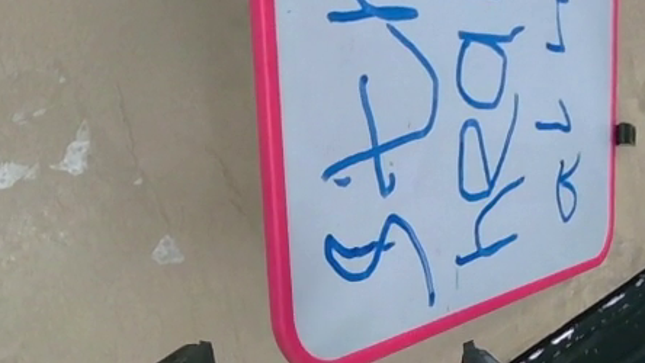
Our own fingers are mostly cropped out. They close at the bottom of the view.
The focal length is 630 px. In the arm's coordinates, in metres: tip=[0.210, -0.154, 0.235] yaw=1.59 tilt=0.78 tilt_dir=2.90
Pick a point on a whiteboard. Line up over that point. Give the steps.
Whiteboard: at (436, 3)
Where the gripper would land: (298, 314)
Gap right in the image ≈ 0.060 m
Gap up in the image ≈ 0.113 m
Image right, in the arm's axes = (cos(yaw), sin(yaw)) = (cos(1.59), sin(1.59)) = (-0.019, 1.000)
Image up, in the arm's axes = (-sin(yaw), cos(yaw)) = (-1.000, -0.019)
Move = gap right * image right + gap up * image up = 0.060 * (-0.019, 1.000) + 0.113 * (-1.000, -0.019) = (-0.114, 0.058) m
Target = tip + move = (0.210, -0.154) + (-0.114, 0.058) = (0.096, -0.096) m
Distance to move = sqrt((-0.114)^2 + 0.058^2) = 0.128 m
Lined up before the move (within 0.02 m)? 0.128 >= 0.02, so no
